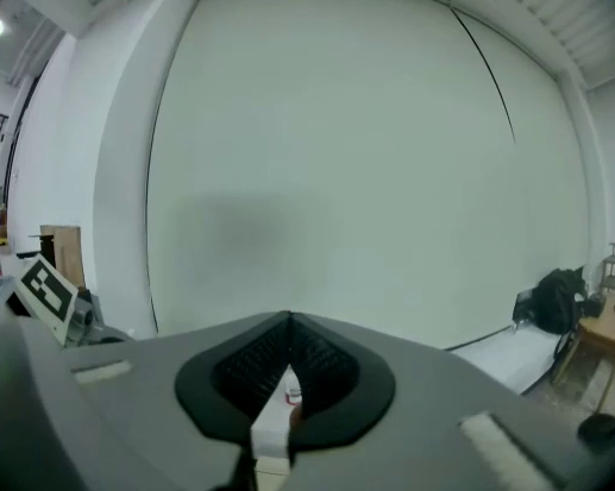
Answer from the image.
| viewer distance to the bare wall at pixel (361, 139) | 51.5 centimetres. |
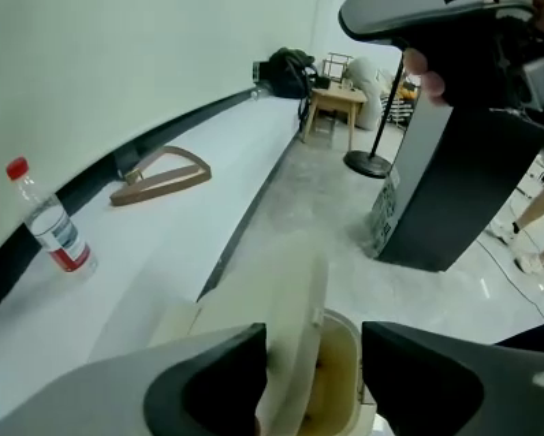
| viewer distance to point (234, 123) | 89.9 centimetres. |
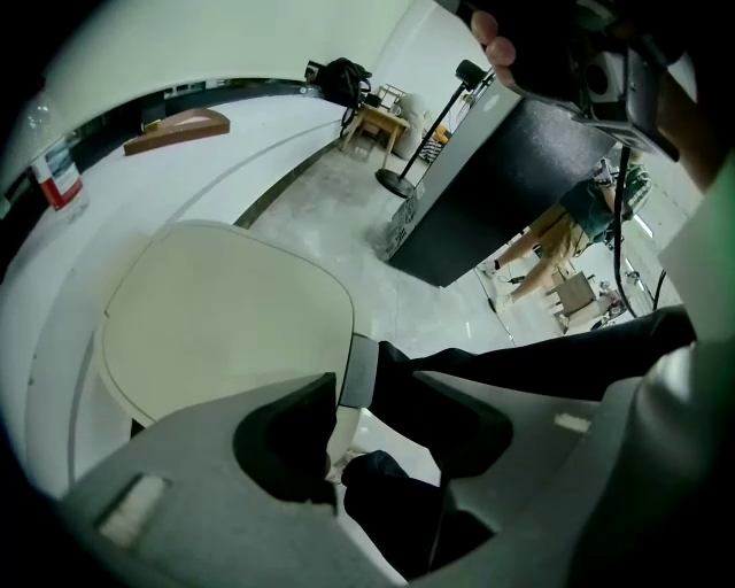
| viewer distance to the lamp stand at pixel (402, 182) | 132.9 centimetres. |
